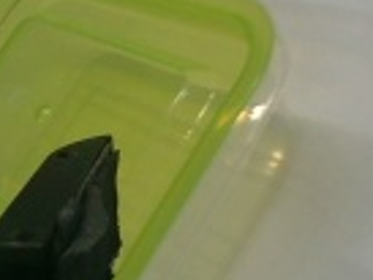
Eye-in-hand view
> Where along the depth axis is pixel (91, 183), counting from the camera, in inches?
3.6 in.
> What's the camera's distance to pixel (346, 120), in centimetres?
18.7 cm.
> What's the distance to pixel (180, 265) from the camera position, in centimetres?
19.7 cm.
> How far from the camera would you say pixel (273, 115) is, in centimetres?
20.4 cm.
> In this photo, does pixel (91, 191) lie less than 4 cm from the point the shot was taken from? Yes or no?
No.
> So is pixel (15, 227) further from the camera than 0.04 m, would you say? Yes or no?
Yes.
